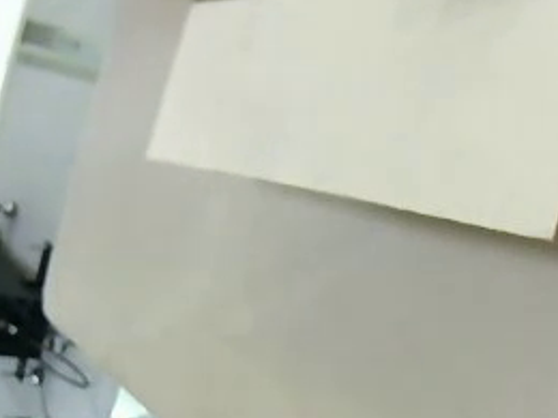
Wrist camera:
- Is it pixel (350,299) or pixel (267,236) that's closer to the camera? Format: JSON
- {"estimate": "pixel (350,299)"}
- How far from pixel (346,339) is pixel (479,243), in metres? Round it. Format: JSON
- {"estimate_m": 0.13}
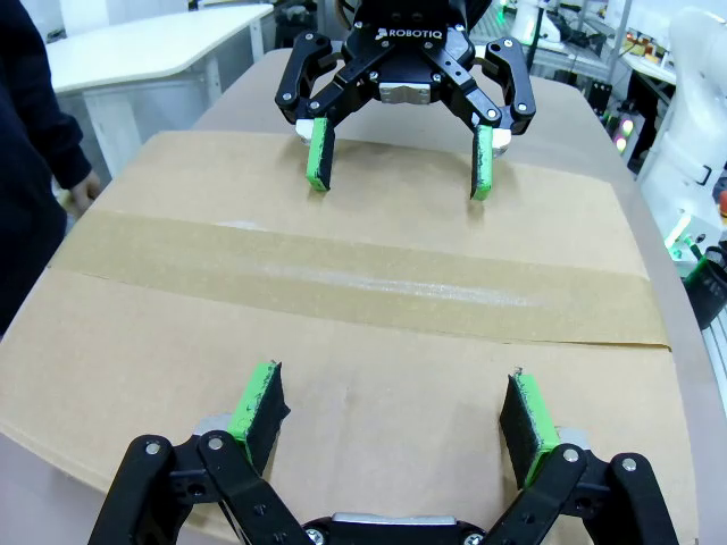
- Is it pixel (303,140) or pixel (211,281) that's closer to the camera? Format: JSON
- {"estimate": "pixel (211,281)"}
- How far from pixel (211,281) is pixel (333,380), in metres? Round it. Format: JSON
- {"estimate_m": 0.08}
